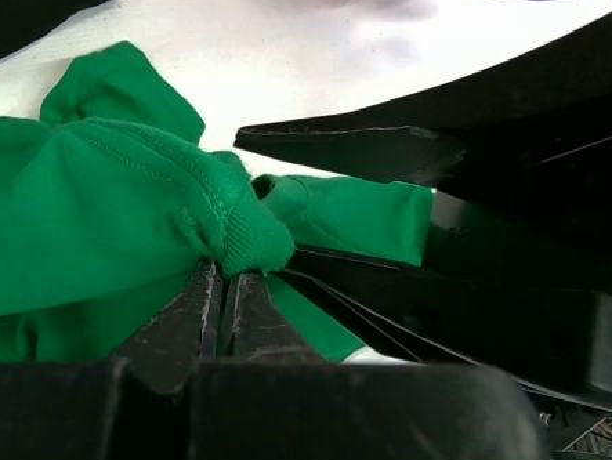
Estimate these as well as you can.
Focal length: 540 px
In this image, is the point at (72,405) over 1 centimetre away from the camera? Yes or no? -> yes
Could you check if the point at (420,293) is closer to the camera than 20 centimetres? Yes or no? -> yes
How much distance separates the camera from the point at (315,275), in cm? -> Around 16.1 centimetres.
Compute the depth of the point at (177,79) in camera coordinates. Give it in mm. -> Somewhere near 347 millimetres.
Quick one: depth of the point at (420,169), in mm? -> 183 millimetres or so.
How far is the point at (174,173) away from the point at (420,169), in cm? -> About 8.1 centimetres, straight-line.
